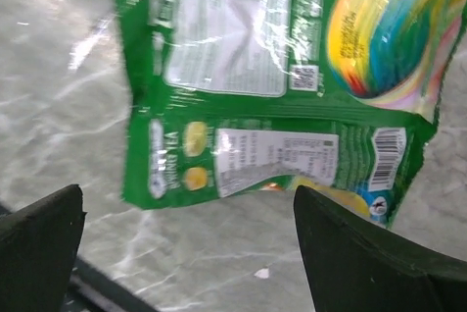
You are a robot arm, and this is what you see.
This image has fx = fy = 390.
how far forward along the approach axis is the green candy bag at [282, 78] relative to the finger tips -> roughly 0.059 m
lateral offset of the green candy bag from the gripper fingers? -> 0.043 m to the right
